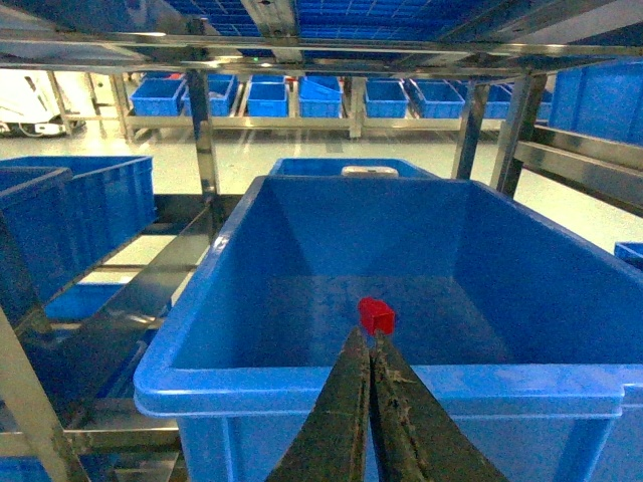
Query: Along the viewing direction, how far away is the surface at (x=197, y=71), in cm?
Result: Approximately 87.0cm.
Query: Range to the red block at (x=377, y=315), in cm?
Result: The depth is 52.1cm.
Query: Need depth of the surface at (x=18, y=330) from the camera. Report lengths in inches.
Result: About 12.8in from the camera.
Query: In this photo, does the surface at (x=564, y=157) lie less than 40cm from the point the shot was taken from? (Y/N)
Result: N
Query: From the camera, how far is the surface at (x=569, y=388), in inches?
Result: Estimated at 7.6in.
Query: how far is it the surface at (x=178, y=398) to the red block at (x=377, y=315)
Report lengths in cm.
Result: Just about 36.1cm.
